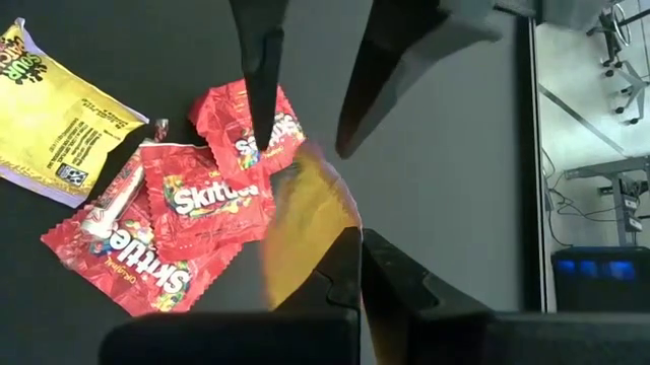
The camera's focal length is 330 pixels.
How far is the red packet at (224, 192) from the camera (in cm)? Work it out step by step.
Physical span ≈ 7.7 cm
Edges: (149, 205), (269, 185)
Span in pixels = √((269 − 149)² + (205 − 185)²) = 122 px
Depth = focal length × physical span / span in pixels = 330 × 7.7 / 122 = 20.8 cm
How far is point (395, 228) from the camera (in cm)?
30.6
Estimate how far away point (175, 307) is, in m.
0.20
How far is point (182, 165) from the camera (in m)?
0.20
